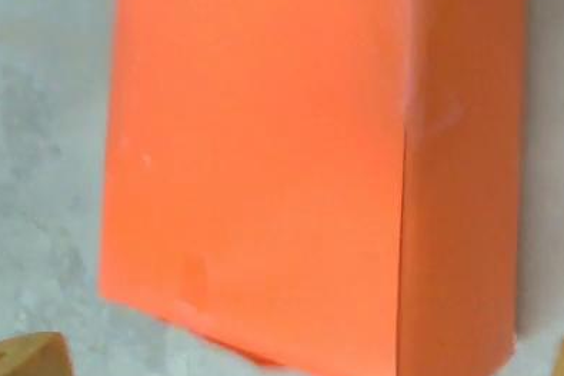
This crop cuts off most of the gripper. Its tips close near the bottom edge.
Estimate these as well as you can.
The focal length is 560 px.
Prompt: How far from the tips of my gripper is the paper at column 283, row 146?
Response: 7.6 centimeters in a straight line.

